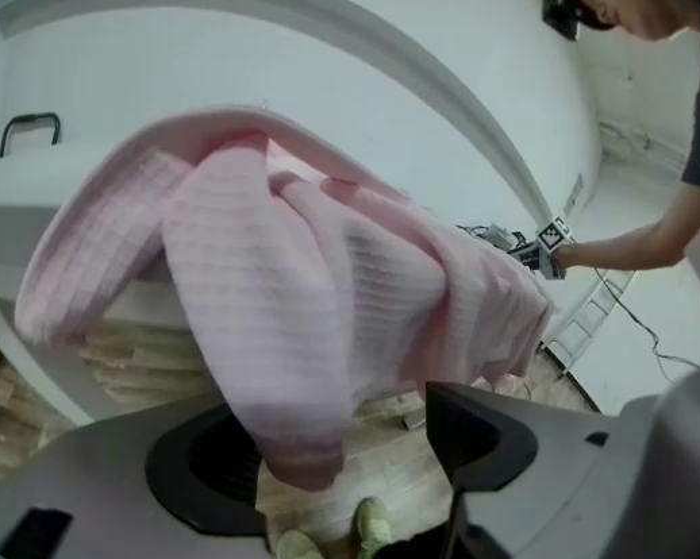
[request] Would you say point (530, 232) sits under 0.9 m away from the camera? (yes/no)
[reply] No
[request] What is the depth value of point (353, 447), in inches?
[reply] 24.5 in
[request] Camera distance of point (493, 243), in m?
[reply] 1.183 m
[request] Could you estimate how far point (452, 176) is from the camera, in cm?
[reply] 117.9 cm
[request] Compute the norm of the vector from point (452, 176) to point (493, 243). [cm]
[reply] 51.9 cm
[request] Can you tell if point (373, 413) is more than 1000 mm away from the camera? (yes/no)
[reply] No
